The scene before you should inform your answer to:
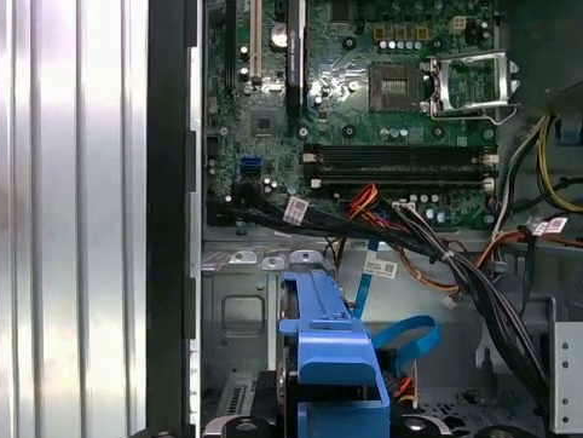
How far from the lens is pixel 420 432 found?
111 millimetres

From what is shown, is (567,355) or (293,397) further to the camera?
(567,355)

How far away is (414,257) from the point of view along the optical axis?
0.42 m

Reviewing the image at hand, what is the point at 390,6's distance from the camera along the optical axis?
0.41m

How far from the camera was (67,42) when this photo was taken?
417mm

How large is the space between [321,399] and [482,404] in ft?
1.15

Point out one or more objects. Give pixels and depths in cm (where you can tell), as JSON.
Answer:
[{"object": "loose blue data wire", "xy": [420, 343]}, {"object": "blue carrier", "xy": [330, 363], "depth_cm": 11.1}]

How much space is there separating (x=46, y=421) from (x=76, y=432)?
28mm

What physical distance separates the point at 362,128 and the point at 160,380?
0.849ft

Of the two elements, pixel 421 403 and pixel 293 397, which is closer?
pixel 293 397

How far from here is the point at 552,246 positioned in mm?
322

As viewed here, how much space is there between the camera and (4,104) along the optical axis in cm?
41.6

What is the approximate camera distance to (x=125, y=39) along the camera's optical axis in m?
0.42

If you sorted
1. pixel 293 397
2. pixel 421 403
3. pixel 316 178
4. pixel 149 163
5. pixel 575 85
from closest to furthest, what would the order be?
pixel 293 397 < pixel 149 163 < pixel 575 85 < pixel 316 178 < pixel 421 403

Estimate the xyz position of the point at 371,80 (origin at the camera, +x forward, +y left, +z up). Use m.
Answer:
(0.404, -0.068, 0.117)

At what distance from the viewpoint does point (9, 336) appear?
42.0 centimetres

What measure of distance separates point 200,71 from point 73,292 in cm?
26.2

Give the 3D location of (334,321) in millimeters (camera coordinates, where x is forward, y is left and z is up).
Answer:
(138, -12, -29)
